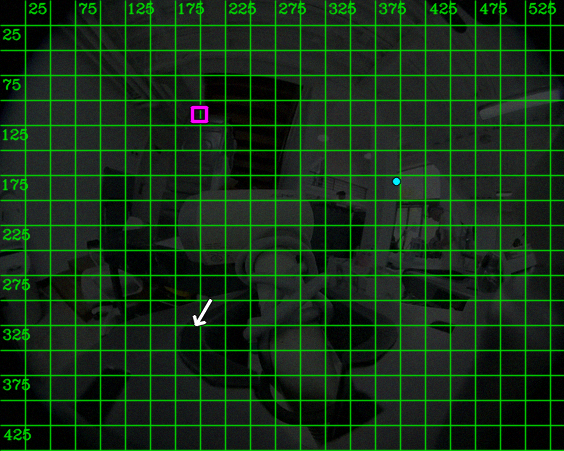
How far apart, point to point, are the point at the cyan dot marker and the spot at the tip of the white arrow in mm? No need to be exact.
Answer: 1773
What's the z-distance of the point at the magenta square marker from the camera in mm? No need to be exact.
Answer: 1004
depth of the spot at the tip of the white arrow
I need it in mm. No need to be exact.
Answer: 51
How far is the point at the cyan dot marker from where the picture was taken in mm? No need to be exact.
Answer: 1183
